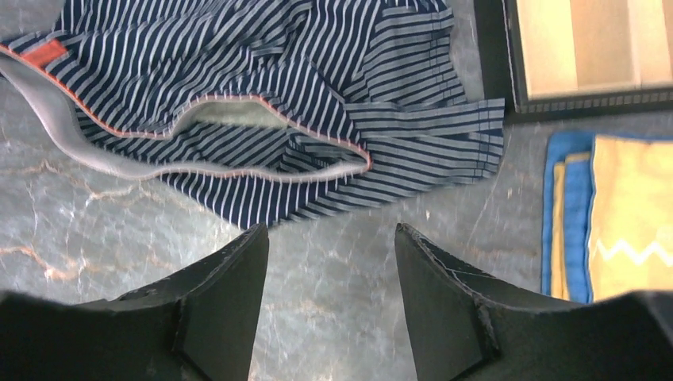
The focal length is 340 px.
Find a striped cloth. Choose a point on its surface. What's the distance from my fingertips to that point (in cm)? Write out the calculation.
Where the fingertips would meet: at (331, 230), depth ~ 15.0 cm
Striped cloth: at (286, 103), depth ~ 22.7 cm
Ahead = object depth - fingertip depth = 22.7 - 15.0 = 7.7 cm
Right of the fingertips ~ -3.1 cm
Down from the fingertips ~ -7.5 cm
Straight-line distance = sqrt(ahead**2 + right**2 + down**2) = sqrt(7.7**2 + (-3.1)**2 + (-7.5)**2) = 11.2 cm
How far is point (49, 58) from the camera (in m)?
0.236
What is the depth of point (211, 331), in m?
0.081
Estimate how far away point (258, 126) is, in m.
0.249
